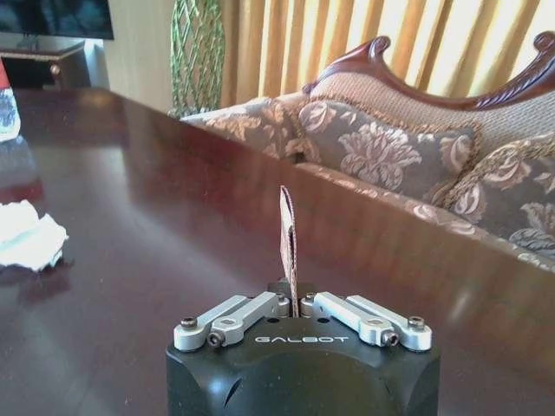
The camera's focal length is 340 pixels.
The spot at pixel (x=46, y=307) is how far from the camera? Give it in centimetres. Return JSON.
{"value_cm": 22.2}
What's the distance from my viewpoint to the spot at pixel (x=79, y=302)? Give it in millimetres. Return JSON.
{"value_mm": 226}
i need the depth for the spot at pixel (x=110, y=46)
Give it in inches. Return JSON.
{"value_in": 91.1}
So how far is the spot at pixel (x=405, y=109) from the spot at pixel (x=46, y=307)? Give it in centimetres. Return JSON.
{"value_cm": 141.9}
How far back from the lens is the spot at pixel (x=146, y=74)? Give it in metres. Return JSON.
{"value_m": 2.595}
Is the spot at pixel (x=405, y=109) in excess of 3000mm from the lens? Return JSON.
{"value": false}
